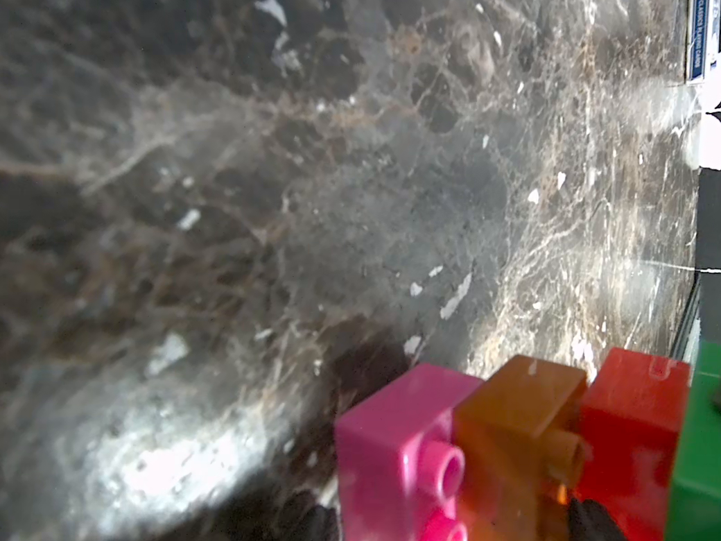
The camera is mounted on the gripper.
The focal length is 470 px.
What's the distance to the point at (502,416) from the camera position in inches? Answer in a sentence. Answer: Its depth is about 3.7 inches.
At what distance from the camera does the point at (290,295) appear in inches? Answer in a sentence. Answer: It's roughly 3.5 inches from the lens.
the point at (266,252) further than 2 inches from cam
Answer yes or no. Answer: Yes
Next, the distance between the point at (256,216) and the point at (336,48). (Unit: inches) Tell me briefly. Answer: Looks like 1.4 inches.
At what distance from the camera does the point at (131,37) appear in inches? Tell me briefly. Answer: Estimated at 2.6 inches.
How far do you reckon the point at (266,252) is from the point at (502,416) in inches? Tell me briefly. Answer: approx 2.2 inches
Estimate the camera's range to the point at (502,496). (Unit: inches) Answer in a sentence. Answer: That's 3.7 inches.
